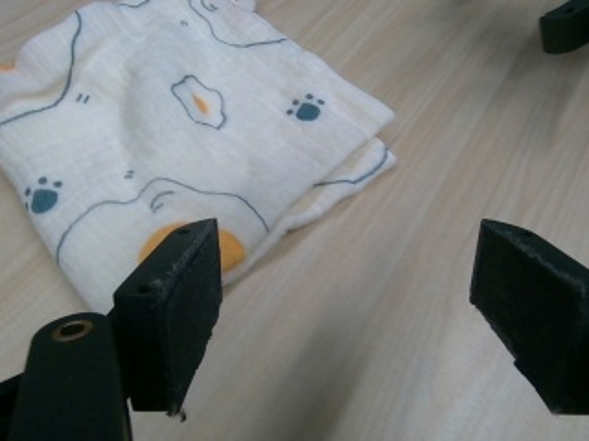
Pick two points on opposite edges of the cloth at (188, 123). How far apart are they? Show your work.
True size ~ 14.4 cm
Edges: (33, 223), (304, 50)
Size in pixels = sqrt((304 - 33)**2 + (223 - 50)**2) = 322 px
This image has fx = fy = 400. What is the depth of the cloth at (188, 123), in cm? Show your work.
Depth = focal length * true size / size in pixels = 400 * 14.4 / 322 = 17.9 cm
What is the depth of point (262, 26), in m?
0.213
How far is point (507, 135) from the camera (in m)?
0.215
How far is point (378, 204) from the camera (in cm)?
18.2
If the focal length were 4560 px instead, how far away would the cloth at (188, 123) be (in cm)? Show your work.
Depth = focal length * true size / size in pixels = 4560 * 14.4 / 322 = 203.9 cm
